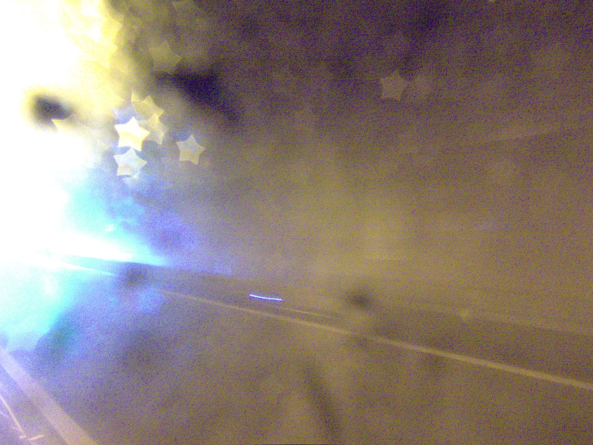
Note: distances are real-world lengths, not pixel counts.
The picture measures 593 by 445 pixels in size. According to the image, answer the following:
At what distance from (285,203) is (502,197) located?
4.42m

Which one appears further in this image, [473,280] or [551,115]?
[473,280]

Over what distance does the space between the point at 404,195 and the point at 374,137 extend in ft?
3.85

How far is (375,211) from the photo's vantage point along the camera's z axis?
6831 mm

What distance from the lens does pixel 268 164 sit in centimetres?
866

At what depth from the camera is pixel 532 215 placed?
5.13m

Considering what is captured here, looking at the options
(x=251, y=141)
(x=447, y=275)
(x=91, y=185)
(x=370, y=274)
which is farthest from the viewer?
(x=91, y=185)

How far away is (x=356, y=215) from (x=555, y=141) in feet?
10.9

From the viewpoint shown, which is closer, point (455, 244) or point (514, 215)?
point (514, 215)

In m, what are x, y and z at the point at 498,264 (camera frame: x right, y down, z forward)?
(2.94, 0.60, 5.36)

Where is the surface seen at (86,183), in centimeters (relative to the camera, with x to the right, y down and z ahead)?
(-953, -174, 1689)

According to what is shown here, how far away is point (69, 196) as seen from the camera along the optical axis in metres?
20.0

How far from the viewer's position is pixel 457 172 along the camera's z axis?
19.1ft

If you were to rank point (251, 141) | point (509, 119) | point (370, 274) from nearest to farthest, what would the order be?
1. point (509, 119)
2. point (370, 274)
3. point (251, 141)

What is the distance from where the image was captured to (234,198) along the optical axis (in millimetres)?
9573

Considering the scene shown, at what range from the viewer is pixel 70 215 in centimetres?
1926

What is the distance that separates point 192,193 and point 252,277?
357 cm

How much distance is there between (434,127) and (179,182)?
797cm

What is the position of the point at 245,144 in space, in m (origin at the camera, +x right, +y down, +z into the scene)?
(-1.24, -1.85, 9.05)

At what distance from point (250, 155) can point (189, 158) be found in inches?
104

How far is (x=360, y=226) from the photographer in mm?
7026

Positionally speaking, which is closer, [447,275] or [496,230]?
[496,230]

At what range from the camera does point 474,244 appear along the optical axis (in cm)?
567
